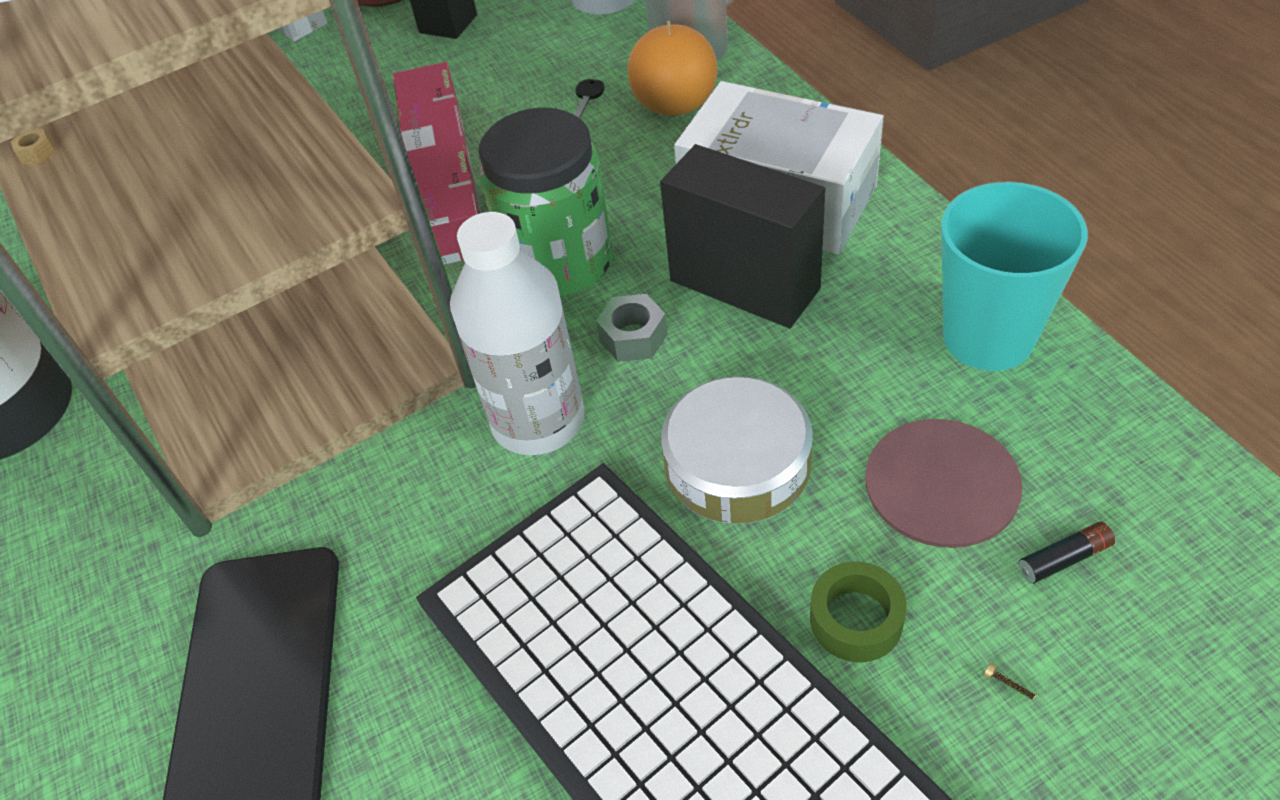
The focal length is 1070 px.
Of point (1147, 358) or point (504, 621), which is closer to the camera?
point (504, 621)

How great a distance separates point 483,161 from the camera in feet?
2.176

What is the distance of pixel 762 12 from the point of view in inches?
91.19

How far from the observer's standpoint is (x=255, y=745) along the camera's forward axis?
539mm

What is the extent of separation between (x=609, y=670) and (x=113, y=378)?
41.5 centimetres

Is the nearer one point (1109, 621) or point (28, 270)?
point (1109, 621)

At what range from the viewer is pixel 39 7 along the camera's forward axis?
0.477m

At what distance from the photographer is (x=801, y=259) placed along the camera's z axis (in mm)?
657

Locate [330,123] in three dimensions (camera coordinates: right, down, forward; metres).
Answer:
(-0.181, -0.162, 0.629)

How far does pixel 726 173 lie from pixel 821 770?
352mm

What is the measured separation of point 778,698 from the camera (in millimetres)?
522

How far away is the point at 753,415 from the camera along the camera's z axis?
60.6 cm

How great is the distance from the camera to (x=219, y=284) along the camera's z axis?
0.550 m

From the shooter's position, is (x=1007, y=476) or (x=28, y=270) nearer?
(x=1007, y=476)

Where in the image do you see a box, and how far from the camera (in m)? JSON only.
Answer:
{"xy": [744, 233], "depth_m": 0.651}

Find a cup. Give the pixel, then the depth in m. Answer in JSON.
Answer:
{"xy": [1011, 241], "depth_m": 0.647}

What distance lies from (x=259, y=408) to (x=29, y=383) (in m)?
0.146

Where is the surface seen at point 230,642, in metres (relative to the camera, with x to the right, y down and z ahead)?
(-0.220, 0.131, 0.578)

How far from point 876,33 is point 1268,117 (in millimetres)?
749
